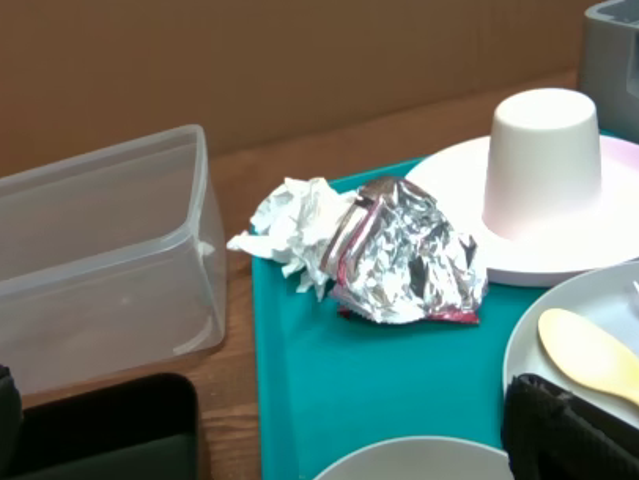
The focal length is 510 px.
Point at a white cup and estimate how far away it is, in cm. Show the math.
Position in the image: (542, 177)
Edge pixels: (542, 90), (542, 236)
Span in the image = 236 - 90 = 146 px
Physical span: about 9.5 cm
Distance from the camera = focal length * physical span / span in the image = 510 * 9.5 / 146 = 33.2 cm
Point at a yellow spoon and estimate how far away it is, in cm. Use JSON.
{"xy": [587, 353], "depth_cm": 25.2}
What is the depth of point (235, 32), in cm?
56.6
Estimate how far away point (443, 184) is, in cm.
41.2
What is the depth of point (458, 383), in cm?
27.1
